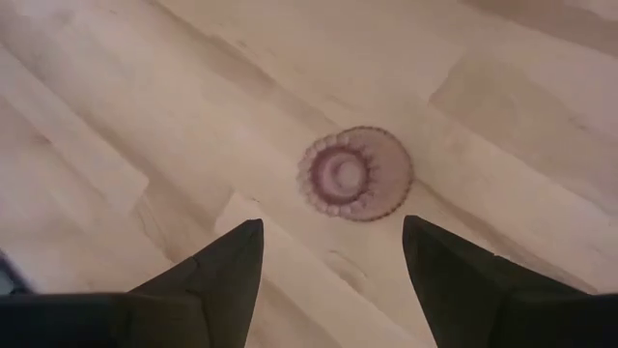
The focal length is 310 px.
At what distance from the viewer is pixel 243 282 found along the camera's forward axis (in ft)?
0.261

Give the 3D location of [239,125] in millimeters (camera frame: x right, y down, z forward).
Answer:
(-56, -43, 265)

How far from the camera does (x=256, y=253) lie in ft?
0.296

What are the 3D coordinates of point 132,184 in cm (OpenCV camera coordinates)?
(-16.8, 0.8, 30.2)

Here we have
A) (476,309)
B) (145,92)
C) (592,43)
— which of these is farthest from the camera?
(145,92)

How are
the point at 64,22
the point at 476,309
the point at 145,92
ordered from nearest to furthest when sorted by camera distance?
the point at 476,309
the point at 145,92
the point at 64,22

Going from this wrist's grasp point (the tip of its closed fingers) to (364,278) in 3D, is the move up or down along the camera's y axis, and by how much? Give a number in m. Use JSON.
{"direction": "down", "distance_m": 0.059}

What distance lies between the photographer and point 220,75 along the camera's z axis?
10.62 inches

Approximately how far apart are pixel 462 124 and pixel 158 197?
263mm

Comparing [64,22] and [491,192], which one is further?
[64,22]

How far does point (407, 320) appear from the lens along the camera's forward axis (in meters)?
0.226

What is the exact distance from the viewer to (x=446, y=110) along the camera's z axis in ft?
0.706

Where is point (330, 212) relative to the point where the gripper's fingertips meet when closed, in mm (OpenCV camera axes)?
(8, 9, 133)

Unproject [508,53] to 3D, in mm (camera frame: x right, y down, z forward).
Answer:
(132, -80, 203)

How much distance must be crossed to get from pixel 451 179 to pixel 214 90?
203 millimetres

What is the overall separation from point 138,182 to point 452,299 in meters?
0.299

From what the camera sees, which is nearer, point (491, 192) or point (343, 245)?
point (491, 192)

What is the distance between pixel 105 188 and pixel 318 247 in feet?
0.743

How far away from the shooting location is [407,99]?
0.732ft

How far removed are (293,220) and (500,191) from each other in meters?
0.149

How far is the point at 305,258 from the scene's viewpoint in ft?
0.816

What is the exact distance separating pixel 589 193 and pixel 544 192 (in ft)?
0.077

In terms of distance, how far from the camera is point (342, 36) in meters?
0.237

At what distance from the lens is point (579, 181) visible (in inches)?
7.57

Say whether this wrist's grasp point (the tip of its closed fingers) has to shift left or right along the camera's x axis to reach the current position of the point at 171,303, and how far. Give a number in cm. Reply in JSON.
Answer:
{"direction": "left", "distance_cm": 3.0}

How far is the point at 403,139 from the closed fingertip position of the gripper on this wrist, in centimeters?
13.7

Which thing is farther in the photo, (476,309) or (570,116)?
(570,116)
